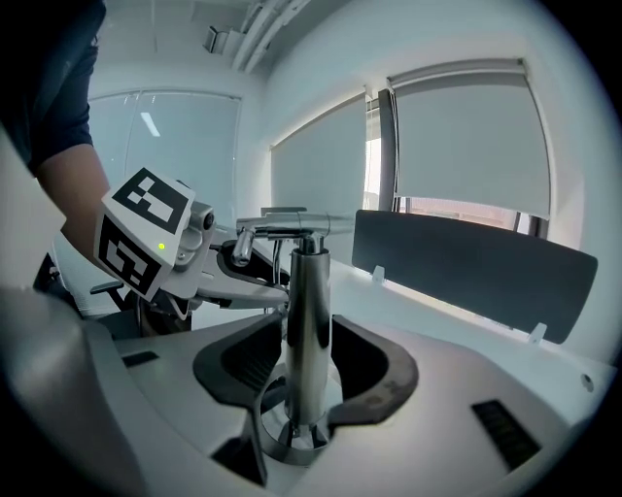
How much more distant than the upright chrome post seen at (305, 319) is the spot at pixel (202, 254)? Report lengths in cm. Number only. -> 2.8
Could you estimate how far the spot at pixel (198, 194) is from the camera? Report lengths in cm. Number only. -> 123.0
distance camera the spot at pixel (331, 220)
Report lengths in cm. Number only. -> 8.0
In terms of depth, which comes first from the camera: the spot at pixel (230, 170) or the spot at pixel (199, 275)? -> spot at pixel (199, 275)
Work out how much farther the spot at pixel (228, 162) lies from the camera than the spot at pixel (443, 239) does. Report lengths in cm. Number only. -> 99.0
